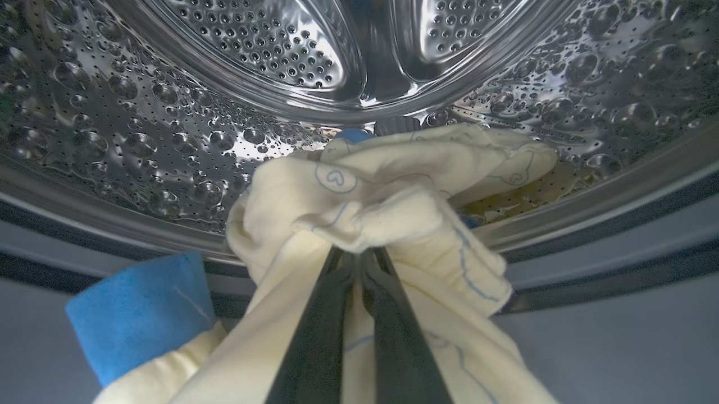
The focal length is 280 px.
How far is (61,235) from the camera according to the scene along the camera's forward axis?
12.9 centimetres

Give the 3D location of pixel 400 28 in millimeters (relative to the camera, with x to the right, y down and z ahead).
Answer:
(48, -190, 312)

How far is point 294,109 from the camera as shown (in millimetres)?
367

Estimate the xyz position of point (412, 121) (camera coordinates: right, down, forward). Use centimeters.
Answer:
(7.1, -9.8, 36.8)

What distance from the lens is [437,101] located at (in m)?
0.357

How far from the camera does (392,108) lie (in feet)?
1.216

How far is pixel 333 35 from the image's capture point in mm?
318

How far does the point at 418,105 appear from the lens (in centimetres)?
36.4

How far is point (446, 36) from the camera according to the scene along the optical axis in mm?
320

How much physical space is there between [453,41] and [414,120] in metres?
0.101

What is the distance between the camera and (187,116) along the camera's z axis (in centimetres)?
29.6

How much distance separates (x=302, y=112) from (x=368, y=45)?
11.8 centimetres

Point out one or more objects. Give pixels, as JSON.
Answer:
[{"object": "clothes", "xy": [387, 191]}, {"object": "steel perforated drum", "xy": [168, 139]}]
